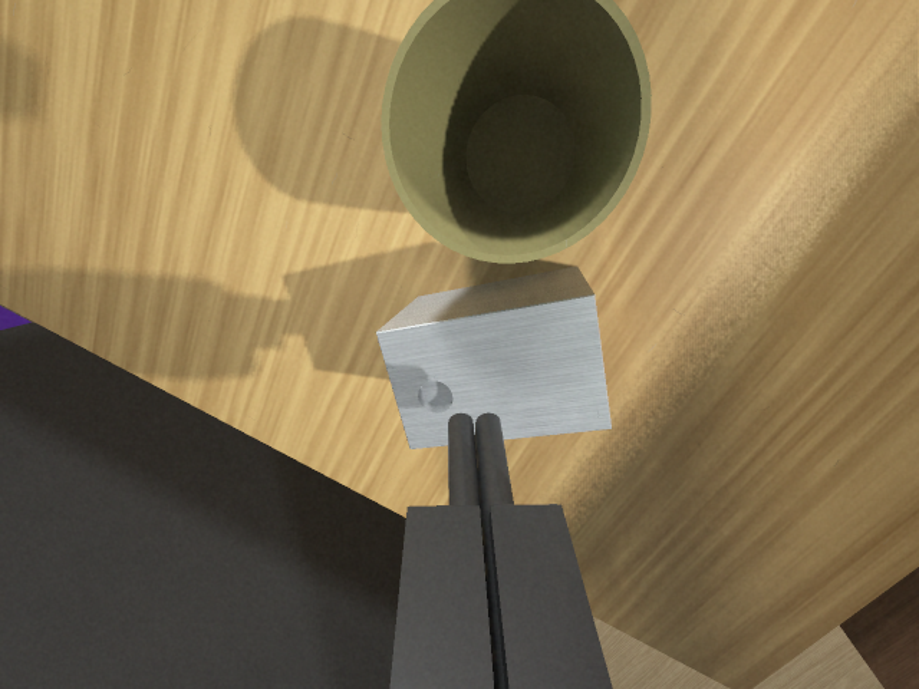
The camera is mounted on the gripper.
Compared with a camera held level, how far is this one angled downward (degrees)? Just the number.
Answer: 68
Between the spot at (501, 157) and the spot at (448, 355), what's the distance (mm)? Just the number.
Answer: 107
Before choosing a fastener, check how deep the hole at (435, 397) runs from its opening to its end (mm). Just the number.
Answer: 7
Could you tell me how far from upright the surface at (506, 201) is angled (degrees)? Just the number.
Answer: 89
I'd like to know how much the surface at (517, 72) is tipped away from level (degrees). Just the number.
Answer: 80
